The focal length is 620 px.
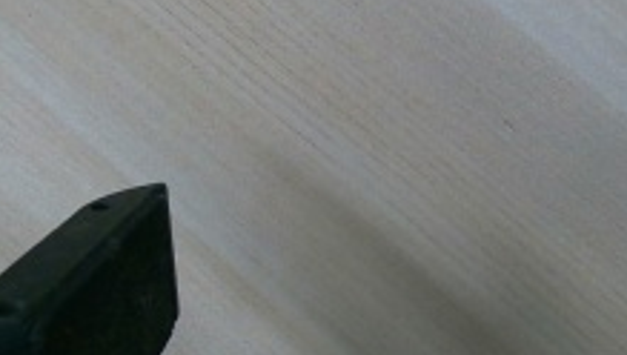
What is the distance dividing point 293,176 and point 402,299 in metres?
0.036

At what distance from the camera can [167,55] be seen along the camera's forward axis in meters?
0.143

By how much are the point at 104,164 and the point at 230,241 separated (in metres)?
0.033

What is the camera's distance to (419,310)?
13.2 centimetres

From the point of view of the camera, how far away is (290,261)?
136 mm

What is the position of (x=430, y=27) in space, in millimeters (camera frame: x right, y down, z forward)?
(26, -33, 136)

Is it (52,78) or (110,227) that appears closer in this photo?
(110,227)

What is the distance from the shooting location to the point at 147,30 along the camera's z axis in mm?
144

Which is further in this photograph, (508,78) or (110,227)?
(508,78)

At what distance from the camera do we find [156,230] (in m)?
0.092

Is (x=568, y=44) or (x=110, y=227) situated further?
(x=568, y=44)

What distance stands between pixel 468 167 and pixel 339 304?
0.041 m

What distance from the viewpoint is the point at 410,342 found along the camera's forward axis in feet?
0.431

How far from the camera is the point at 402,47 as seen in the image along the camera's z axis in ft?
0.448

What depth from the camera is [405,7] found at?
0.137 metres

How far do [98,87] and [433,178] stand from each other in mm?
78

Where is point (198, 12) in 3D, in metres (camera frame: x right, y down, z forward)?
(-0.025, -0.037, 0.143)

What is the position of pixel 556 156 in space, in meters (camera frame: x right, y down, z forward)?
(0.053, -0.005, 0.130)

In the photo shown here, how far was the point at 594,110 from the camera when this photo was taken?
13.0cm
